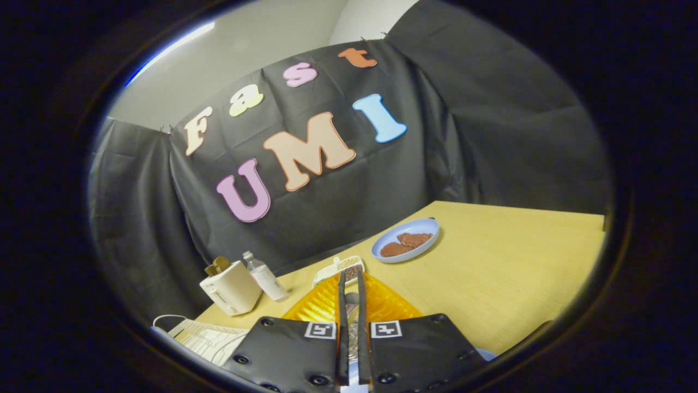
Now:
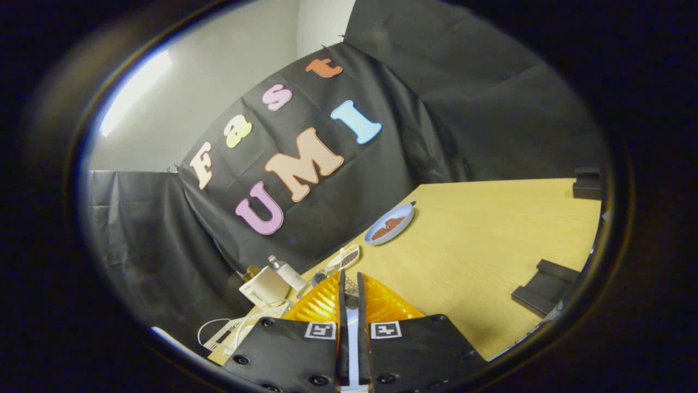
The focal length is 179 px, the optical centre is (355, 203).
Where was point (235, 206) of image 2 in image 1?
[218, 182]
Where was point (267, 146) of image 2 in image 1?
[273, 122]
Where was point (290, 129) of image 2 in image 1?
[305, 108]
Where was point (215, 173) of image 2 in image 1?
[207, 140]
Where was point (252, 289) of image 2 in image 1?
[216, 288]
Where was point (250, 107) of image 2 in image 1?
[267, 79]
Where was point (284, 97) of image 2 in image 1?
[307, 76]
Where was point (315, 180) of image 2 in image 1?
[318, 170]
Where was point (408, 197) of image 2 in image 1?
[422, 211]
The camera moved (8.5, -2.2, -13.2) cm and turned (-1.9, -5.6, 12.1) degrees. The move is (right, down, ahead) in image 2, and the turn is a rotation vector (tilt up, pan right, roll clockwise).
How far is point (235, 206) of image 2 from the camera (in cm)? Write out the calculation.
Same point in image 1: (218, 182)
Lens distortion: too large to triangulate
Depth by eye ≈ 96.1 cm
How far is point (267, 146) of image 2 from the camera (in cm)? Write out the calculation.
Same point in image 1: (273, 122)
Lens distortion: too large to triangulate
Depth by eye ≈ 92.7 cm
